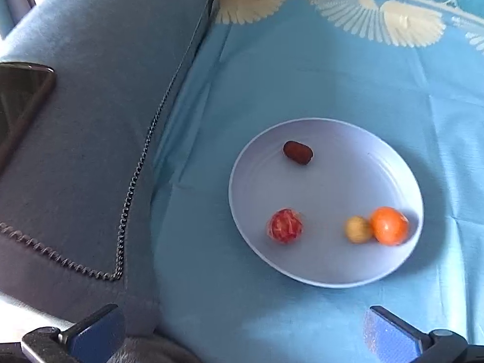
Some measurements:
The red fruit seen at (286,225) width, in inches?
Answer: 1.2 inches.
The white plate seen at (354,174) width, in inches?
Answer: 7.9 inches.
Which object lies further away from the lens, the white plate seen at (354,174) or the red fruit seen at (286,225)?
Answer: The white plate.
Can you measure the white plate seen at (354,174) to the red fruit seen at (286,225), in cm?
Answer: 11.3 centimeters.
